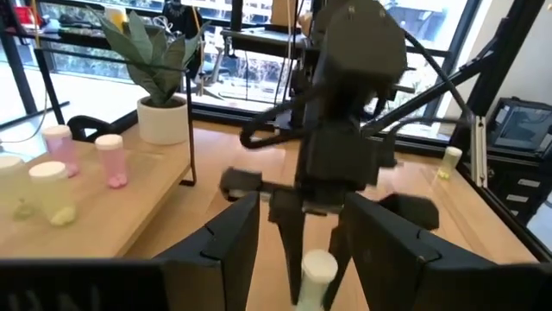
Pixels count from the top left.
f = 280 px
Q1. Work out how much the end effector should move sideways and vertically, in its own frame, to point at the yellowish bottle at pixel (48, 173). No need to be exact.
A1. Move the gripper 0.22m to the left and 0.04m down.

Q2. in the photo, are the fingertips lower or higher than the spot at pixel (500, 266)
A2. The fingertips are higher in the photo.

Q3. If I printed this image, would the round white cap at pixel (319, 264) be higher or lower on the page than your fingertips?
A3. The round white cap at pixel (319, 264) is lower in the image.

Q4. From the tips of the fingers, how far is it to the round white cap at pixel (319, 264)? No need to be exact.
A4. 0.12m away.

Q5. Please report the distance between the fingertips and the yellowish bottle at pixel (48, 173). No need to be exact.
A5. Distance is 0.26m.

